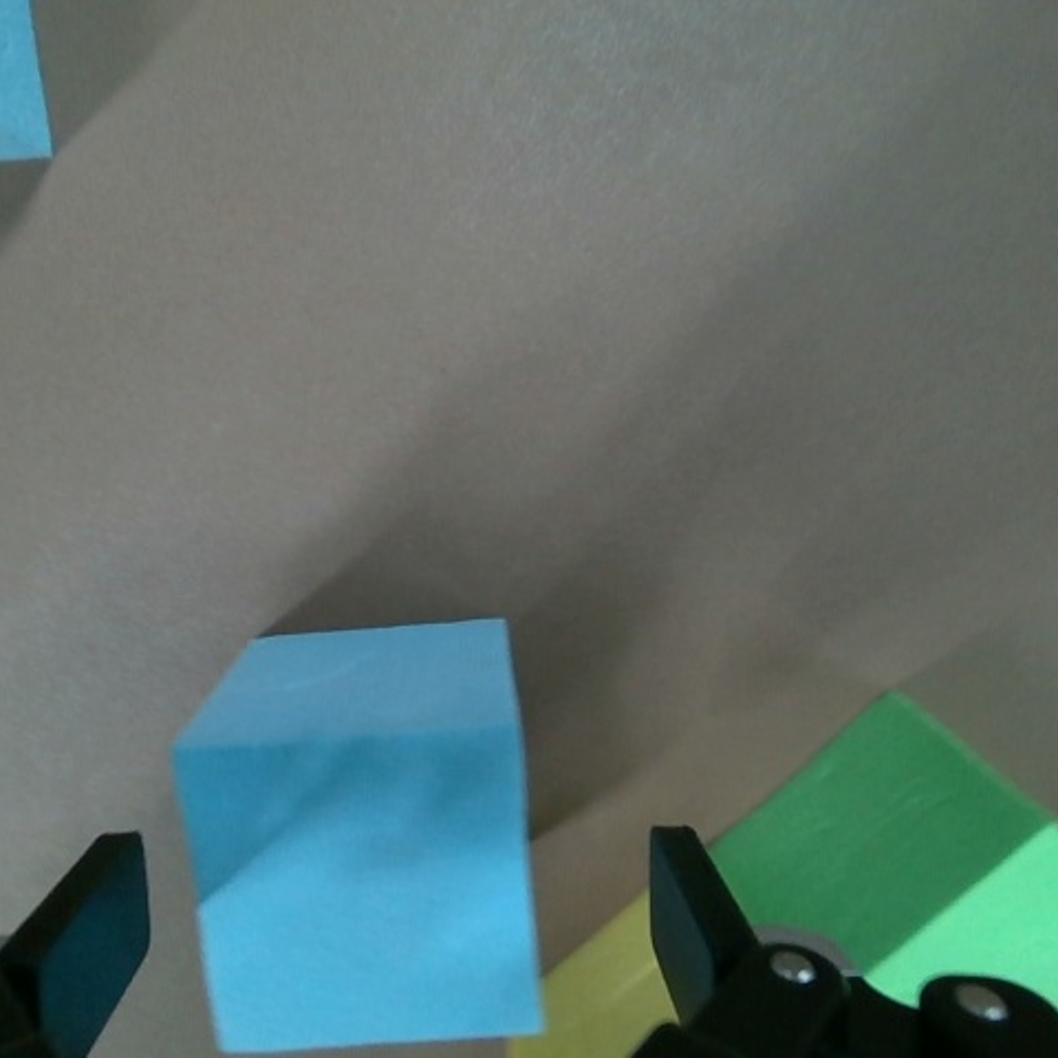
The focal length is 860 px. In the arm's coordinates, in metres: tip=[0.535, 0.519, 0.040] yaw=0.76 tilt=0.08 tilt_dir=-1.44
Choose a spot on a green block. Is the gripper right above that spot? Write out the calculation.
Green block: pixel (902, 862)
Going straight down, the gripper lands at: (398, 842)
Gap right in the picture ≈ 0.096 m
Gap up in the picture ≈ -0.005 m
Picture right, in the arm's axes = (cos(yaw), sin(yaw)) = (cos(0.76), sin(0.76)) = (0.725, 0.689)
Picture up, in the arm's axes = (-sin(yaw), cos(yaw)) = (-0.689, 0.725)
Move = gap right · picture right + gap up · picture up = 0.096 · (0.725, 0.689) + (-0.005) · (-0.689, 0.725) = (0.073, 0.063) m
Target = tip + move = (0.535, 0.519) + (0.073, 0.063) = (0.608, 0.582) m
Distance to move = √(0.073² + 0.063²) = 0.096 m
Lined up (within 0.02 m)? 0.096 ≥ 0.02, so no
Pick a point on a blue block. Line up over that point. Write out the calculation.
Blue block: pixel (366, 838)
Going straight down, the gripper lands at: (398, 842)
Gap right in the picture ≈ -0.003 m
Gap up in the picture ≈ 0.013 m
Picture right, in the arm's axes = (cos(yaw), sin(yaw)) = (cos(0.76), sin(0.76)) = (0.725, 0.689)
Picture up, in the arm's axes = (-sin(yaw), cos(yaw)) = (-0.689, 0.725)
Move = gap right · picture right + gap up · picture up = -0.003 · (0.725, 0.689) + 0.013 · (-0.689, 0.725) = (-0.011, 0.007) m
Target = tip + move = (0.535, 0.519) + (-0.011, 0.007) = (0.524, 0.526) m
Distance to move = √((-0.011)² + 0.007²) = 0.013 m
Lined up to begin with (within 0.02 m)? 0.013 < 0.02, so yes
